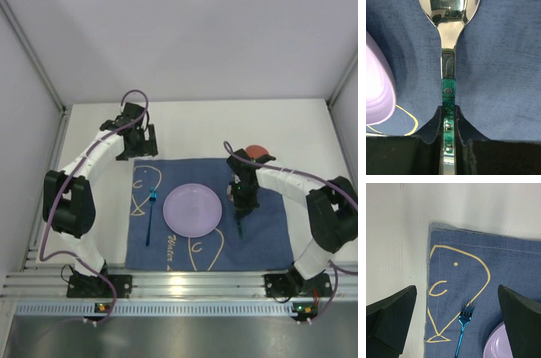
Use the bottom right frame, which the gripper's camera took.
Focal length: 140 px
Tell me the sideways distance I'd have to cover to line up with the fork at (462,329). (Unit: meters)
0.012 m to the right
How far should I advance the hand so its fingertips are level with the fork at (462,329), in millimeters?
14 mm
